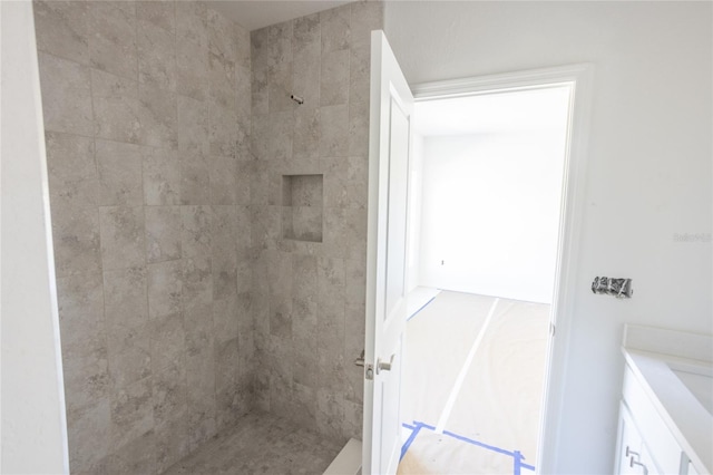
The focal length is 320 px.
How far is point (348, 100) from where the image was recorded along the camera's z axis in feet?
6.01

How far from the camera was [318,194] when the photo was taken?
2061 millimetres

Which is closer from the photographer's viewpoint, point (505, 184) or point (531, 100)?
point (531, 100)

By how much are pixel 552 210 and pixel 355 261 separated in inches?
169

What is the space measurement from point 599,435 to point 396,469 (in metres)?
1.03

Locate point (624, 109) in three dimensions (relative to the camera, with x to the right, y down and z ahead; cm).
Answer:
(113, -54, 134)

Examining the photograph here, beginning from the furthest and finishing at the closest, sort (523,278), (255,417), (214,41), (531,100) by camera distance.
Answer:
(523,278) > (531,100) > (255,417) > (214,41)

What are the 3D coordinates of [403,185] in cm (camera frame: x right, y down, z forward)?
(24, -26, 159)

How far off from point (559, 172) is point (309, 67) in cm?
446

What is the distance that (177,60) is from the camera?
1700 mm

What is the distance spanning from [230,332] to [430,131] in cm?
433

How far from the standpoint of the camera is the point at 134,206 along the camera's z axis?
1.54 metres

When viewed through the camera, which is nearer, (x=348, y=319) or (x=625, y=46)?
(x=625, y=46)

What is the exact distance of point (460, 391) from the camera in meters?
2.66

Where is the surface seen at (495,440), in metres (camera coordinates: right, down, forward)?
(0.92, 1.35, 2.10)

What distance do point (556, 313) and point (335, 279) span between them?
1181mm

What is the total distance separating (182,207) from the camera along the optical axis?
1.77 m

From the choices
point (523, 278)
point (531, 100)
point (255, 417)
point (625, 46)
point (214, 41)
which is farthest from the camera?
point (523, 278)

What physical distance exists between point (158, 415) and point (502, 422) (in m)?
2.24

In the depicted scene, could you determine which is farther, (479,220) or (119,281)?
(479,220)

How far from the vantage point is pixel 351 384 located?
198cm

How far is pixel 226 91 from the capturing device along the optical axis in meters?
1.97

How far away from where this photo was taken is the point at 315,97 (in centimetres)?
192
